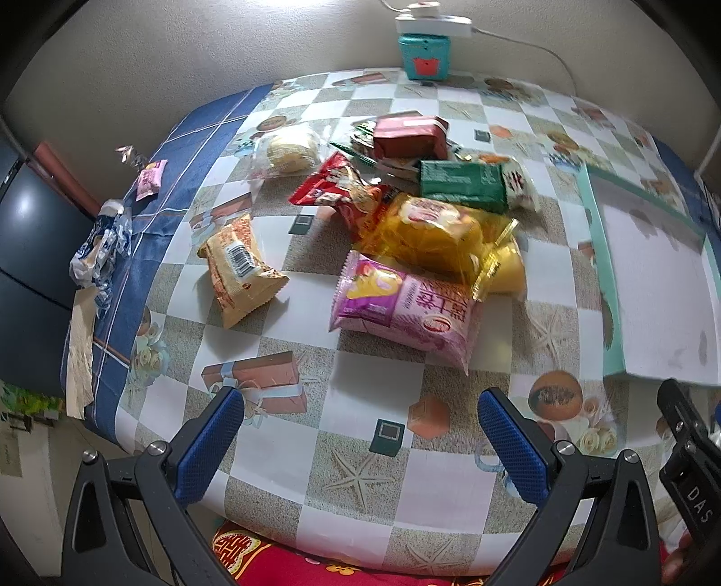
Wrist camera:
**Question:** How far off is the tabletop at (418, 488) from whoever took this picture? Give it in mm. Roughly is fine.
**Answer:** That's 158 mm.

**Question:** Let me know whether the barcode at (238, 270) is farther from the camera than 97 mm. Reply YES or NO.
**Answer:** YES

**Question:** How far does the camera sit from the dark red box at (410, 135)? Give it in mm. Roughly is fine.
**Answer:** I'd estimate 205 mm.

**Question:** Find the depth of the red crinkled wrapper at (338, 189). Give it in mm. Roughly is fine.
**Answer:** It's about 210 mm away.

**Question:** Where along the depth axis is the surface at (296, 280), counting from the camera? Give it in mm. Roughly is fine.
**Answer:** 233 mm or so.

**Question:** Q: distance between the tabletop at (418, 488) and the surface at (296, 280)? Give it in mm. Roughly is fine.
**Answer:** It's about 190 mm.

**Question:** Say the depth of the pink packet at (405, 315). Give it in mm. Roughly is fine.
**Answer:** 169 mm, roughly.

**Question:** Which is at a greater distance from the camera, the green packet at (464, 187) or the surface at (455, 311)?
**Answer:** The green packet at (464, 187), by depth.

